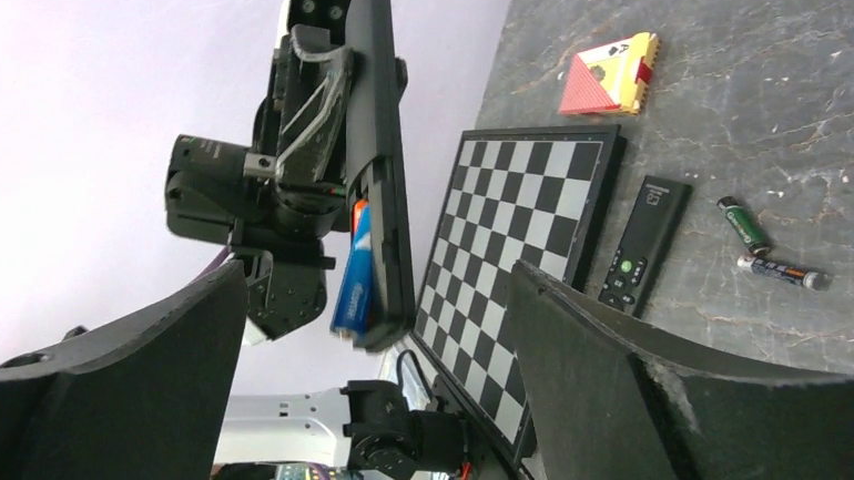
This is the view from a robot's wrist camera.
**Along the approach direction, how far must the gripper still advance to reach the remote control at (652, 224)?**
The remote control at (652, 224) is 13.8 centimetres ahead.

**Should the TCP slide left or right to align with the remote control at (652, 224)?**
Right for the remote control at (652, 224).

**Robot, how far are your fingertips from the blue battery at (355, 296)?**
Looks like 1.5 centimetres.

